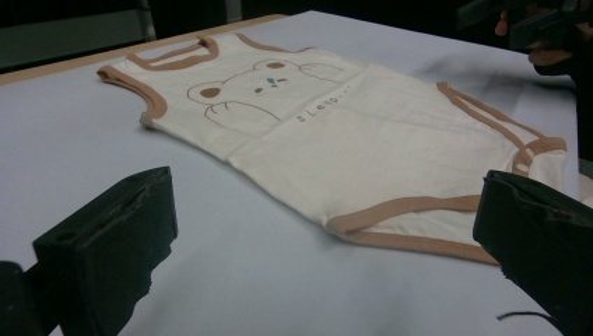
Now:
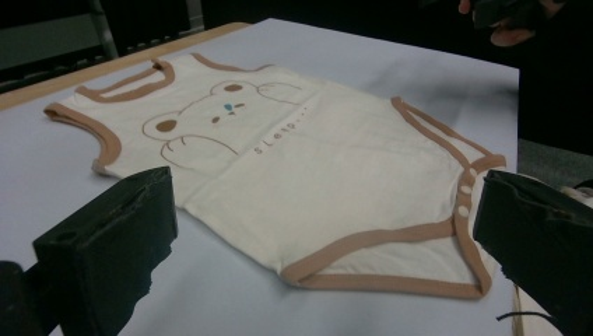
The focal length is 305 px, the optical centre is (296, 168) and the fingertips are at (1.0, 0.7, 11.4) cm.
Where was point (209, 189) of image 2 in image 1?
[253, 146]
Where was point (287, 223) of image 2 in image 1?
[332, 182]
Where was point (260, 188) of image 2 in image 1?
[304, 150]
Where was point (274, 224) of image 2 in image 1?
[319, 183]
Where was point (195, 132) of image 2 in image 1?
[238, 99]
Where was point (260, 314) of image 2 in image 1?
[305, 262]
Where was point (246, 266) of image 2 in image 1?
[290, 217]
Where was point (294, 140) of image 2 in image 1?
[337, 112]
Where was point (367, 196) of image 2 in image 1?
[414, 166]
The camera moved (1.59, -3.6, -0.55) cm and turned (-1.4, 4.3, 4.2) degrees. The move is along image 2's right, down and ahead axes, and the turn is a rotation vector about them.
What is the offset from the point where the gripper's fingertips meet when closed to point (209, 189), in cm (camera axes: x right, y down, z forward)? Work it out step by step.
Same point in image 1: (253, 146)
Lens distortion: small
With the camera's turn undone = (253, 146) rotated by (1.4, -4.3, -4.2) degrees = (227, 142)
Parallax in y = 142 - 189 = -47 px
Pixels from centre = 142 - 168 = -26 px
Depth = (focal length · move down - pixels from centre · move ahead) / parallax = (305 · (-3.6) - (-26) · (-0.55)) / (-47) = (-1098 - 14.3) / (-47) = -1112.3 / (-47) = 23.7 cm
Right of the camera = (x - centre x) · depth / focal length = (209 - 296) · 23.7 / 305 = -6.8 cm
Down from the camera = (y - centre y) · depth / focal length = (189 - 168) · 23.7 / 305 = 1.6 cm
Offset = (right, down, depth) - fingertips = (-6.8, 1.6, 23.7) - (1.0, 0.7, 11.4) = (-7.8, 0.9, 12.3) cm
Would closing now pinch that exact spot? no
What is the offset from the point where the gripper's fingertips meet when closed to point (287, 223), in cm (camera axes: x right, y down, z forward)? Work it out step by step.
Same point in image 1: (332, 182)
Lens distortion: small
With the camera's turn undone = (332, 182) rotated by (1.4, -4.3, -4.2) degrees = (310, 173)
Parallax in y = 173 - 223 = -50 px
Pixels from centre = 173 - 168 = 5 px
Depth = (focal length · move down - pixels from centre · move ahead) / parallax = (305 · (-3.6) - 5 · (-0.55)) / (-50) = (-1098 - (-2.75)) / (-50) = -1095.25 / (-50) = 21.9 cm
Right of the camera = (x - centre x) · depth / focal length = (287 - 296) · 21.9 / 305 = -0.6 cm
Down from the camera = (y - centre y) · depth / focal length = (223 - 168) · 21.9 / 305 = 3.9 cm
Offset = (right, down, depth) - fingertips = (-0.6, 3.9, 21.9) - (1.0, 0.7, 11.4) = (-1.6, 3.2, 10.5) cm
Would closing now pinch that exact spot? no
